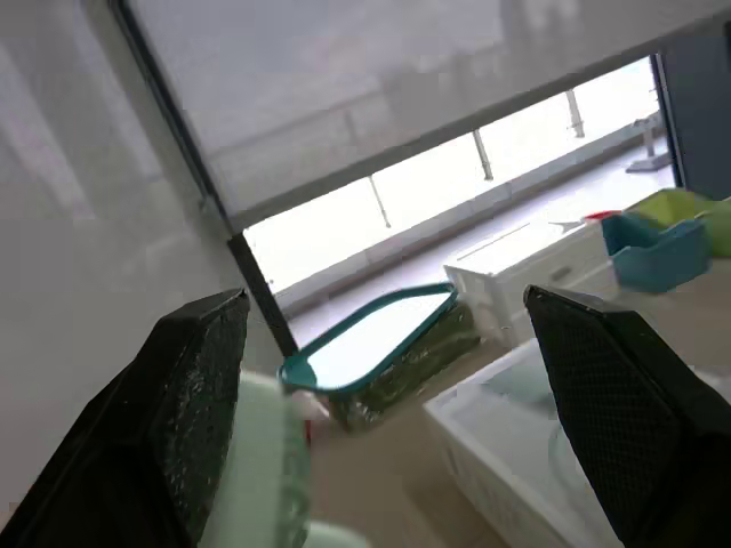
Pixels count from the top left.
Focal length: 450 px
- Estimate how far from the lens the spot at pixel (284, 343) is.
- around 0.762m
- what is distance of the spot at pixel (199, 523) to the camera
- around 0.069m
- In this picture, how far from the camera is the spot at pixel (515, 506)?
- around 0.266m
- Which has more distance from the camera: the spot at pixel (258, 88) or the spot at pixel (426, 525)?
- the spot at pixel (258, 88)
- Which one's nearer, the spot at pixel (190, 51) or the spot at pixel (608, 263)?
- the spot at pixel (608, 263)
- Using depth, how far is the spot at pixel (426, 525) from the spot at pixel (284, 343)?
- around 0.454m
